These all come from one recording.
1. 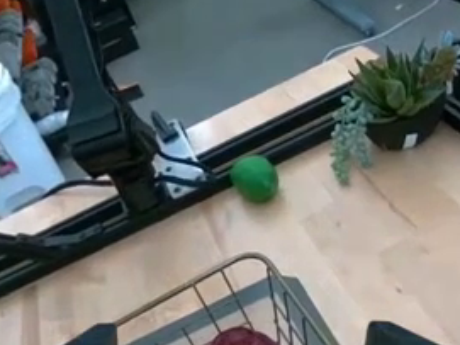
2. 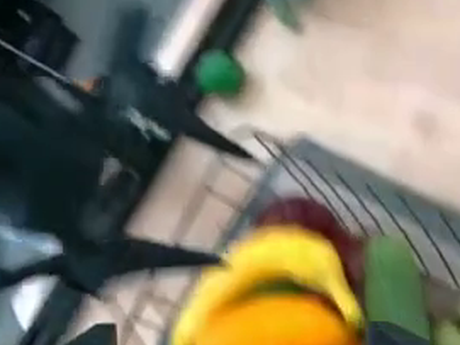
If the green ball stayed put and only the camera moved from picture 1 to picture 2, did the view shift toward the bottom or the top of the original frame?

The bottom.

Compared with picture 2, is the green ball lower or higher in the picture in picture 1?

Lower.

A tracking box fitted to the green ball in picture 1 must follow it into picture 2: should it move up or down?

Up.

